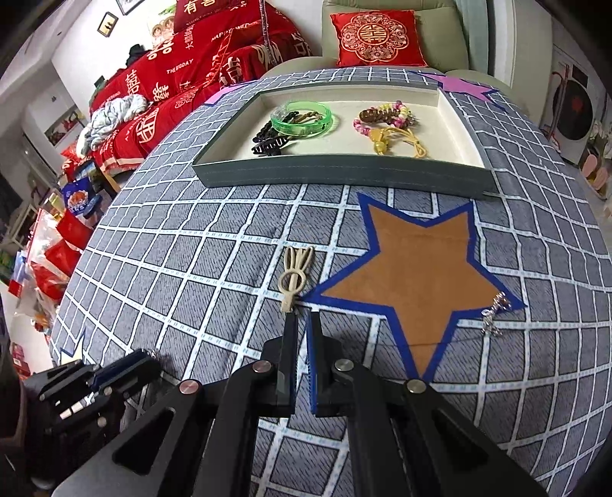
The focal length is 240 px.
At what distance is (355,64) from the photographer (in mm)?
733

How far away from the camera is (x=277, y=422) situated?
0.385ft

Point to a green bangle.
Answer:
(301, 118)

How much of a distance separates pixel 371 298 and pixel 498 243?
11.9 cm

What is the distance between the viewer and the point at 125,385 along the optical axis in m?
0.109

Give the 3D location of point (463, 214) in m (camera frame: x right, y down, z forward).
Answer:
(0.135, -0.039, 0.158)

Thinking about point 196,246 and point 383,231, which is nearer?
point 383,231

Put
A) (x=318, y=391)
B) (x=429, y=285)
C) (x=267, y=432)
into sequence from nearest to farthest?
(x=318, y=391), (x=267, y=432), (x=429, y=285)

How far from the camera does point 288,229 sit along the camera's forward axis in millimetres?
187

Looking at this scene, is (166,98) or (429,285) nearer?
(429,285)

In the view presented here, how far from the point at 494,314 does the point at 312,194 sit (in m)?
0.176

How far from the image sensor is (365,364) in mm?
125

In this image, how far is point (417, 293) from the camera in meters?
0.138

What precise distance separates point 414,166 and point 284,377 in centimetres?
17.2

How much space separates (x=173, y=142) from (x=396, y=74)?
48.4 cm

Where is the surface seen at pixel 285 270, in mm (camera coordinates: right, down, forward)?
(-10, 6, 168)

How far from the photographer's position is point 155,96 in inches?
51.87

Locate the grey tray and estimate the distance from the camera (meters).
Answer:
(344,174), 0.189 meters

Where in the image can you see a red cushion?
[377,36]

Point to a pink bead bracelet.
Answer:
(386,114)

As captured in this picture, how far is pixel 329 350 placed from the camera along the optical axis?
96 millimetres

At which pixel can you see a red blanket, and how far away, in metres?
(179, 77), 1.214 metres

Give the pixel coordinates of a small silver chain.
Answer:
(495,312)
